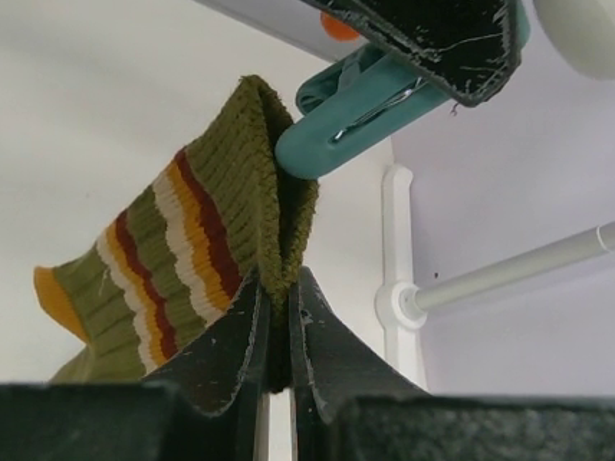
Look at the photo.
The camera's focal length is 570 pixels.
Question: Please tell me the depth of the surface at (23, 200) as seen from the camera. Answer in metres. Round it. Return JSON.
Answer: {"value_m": 0.43}

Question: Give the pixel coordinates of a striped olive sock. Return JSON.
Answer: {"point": [181, 240]}

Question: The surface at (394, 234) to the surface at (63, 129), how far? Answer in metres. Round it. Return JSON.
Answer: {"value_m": 0.38}

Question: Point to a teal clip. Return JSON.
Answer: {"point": [368, 118]}

